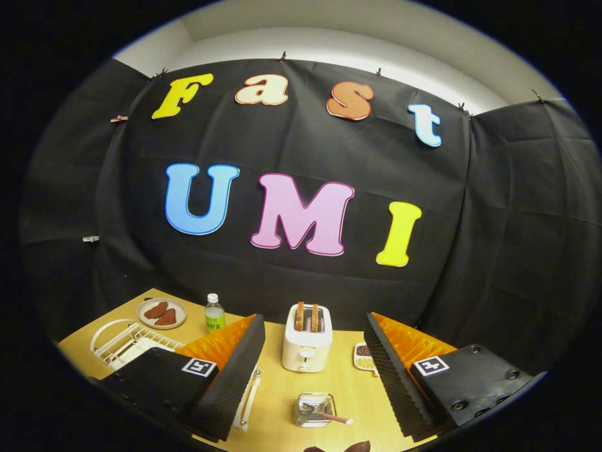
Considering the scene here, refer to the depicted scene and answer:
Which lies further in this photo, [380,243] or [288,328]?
[380,243]

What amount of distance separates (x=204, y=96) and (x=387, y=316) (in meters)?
1.405

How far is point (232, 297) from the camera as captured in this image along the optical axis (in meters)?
0.746

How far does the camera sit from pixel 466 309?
616 mm

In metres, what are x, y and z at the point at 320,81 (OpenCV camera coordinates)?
(0.064, -0.705, 0.662)

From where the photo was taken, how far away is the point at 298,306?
506 mm

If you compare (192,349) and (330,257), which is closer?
(192,349)

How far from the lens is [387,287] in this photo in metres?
0.769

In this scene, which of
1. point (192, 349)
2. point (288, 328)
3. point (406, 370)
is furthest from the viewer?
point (288, 328)

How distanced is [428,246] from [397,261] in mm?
169

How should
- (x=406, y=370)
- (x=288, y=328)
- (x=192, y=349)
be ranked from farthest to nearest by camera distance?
(x=288, y=328) → (x=192, y=349) → (x=406, y=370)

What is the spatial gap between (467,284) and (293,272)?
0.781 meters

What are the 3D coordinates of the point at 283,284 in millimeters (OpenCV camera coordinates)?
(-70, 253, 747)

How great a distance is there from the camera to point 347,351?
526 millimetres

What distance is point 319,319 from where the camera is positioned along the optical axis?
505mm

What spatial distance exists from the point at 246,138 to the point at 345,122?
386mm

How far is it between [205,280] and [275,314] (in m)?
0.323

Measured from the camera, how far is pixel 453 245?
77.7 cm

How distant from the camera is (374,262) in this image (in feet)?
2.480

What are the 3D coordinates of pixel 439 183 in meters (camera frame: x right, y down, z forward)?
(0.597, -0.222, 0.734)

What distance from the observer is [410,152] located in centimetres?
71.4

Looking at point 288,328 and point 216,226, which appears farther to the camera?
point 216,226

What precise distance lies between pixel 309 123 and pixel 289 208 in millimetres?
381
